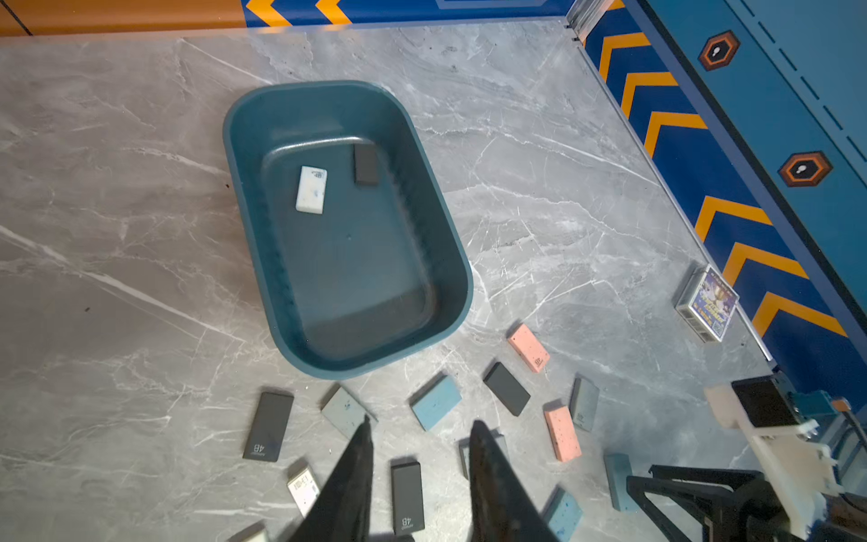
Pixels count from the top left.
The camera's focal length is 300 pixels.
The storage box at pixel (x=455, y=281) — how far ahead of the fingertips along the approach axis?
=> 18.2 cm.
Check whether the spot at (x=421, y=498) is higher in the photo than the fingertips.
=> No.
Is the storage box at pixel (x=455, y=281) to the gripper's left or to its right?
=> Right.
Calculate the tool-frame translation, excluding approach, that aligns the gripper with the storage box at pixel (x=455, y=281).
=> 2.9 cm to the right / 5.1 cm down.
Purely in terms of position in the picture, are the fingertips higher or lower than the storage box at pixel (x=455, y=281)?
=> Lower.
